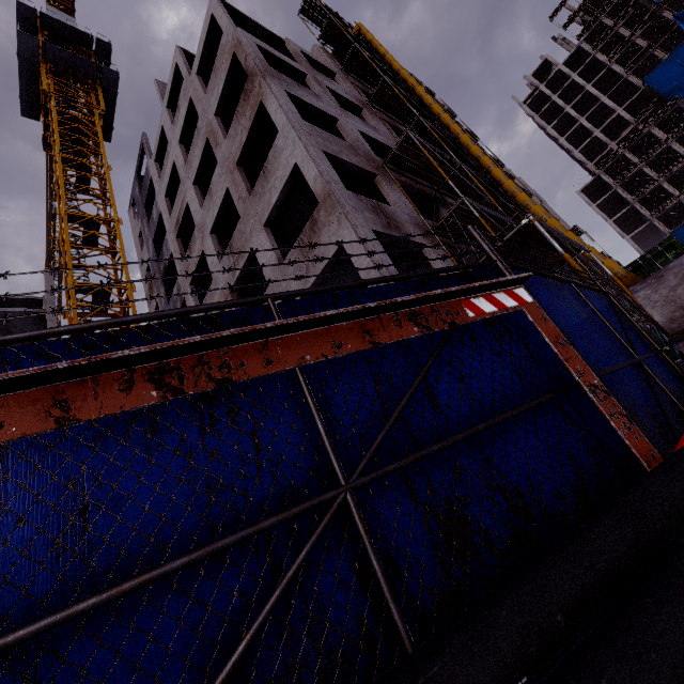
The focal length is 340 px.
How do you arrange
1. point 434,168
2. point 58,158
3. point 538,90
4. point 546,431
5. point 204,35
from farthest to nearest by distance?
1. point 538,90
2. point 58,158
3. point 204,35
4. point 434,168
5. point 546,431

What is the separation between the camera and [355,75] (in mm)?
22484

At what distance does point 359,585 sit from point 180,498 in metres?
0.84

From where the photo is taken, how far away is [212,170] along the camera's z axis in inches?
775

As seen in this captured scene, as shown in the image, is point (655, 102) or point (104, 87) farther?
point (655, 102)

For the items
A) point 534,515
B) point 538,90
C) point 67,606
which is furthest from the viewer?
point 538,90

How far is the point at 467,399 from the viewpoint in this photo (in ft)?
6.91

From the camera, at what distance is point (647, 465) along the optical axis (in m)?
1.74

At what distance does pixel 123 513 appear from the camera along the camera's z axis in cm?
135

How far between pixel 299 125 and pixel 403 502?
44.3ft

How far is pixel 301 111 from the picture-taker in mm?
14992

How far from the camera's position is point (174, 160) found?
70.8ft

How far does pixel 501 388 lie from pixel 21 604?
2445 mm

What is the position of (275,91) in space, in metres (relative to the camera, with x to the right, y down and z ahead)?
(-2.54, -9.52, 12.98)

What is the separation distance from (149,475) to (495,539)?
5.40ft

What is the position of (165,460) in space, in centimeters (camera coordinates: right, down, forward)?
(-77, 51, 149)

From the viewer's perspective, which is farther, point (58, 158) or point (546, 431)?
point (58, 158)

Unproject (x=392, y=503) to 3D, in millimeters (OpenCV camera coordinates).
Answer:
(245, 782, 1651)

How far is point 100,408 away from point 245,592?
88 centimetres

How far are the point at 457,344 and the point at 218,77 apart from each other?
20054 mm

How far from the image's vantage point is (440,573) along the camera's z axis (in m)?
1.55

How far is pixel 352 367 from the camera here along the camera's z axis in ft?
6.57

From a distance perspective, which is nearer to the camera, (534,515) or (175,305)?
(534,515)
